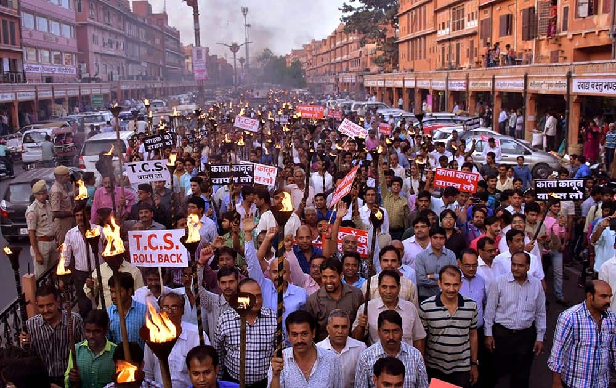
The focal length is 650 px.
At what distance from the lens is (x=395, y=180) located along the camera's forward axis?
32.7 ft

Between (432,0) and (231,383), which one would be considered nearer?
(231,383)

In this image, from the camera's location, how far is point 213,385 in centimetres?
431

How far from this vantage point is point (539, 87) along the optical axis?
25656mm

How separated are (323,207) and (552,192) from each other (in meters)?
3.15

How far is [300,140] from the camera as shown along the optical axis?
63.7 ft

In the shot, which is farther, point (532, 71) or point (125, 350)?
point (532, 71)

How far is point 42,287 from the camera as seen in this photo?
18.4 feet

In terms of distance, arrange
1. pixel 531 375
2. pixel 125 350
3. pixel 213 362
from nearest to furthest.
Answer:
1. pixel 125 350
2. pixel 213 362
3. pixel 531 375

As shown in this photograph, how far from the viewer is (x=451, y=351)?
5.55 m

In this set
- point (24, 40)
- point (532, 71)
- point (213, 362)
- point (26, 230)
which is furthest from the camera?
point (24, 40)

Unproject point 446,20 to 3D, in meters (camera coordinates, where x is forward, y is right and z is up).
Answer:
(50.53, 10.74, 13.46)

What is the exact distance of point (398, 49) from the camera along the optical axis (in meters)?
67.1

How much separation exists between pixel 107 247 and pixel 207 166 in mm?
8369

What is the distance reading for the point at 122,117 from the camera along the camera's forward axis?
39.2 m

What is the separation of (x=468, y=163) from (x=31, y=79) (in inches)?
1712

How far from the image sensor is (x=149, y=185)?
10078mm

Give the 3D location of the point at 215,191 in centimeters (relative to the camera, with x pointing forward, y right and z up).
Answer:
(1219, -172, 4)

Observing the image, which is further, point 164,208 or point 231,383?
point 164,208

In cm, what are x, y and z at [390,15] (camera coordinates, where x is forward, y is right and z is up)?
(6638, 845, 1825)

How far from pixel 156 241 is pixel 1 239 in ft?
32.5

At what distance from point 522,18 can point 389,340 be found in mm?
32799

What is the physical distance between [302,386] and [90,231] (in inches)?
71.5
